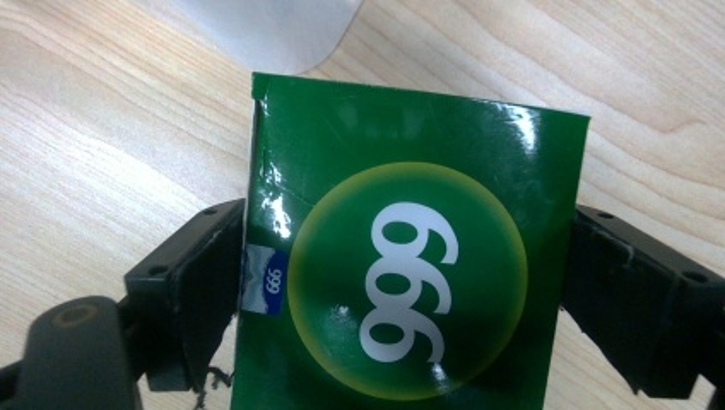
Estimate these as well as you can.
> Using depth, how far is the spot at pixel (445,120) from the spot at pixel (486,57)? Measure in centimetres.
9.5
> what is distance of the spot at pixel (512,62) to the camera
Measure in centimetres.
15.7
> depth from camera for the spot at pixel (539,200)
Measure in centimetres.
8.3
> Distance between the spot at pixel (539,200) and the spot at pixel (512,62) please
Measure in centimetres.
9.8
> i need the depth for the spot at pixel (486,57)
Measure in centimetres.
15.6
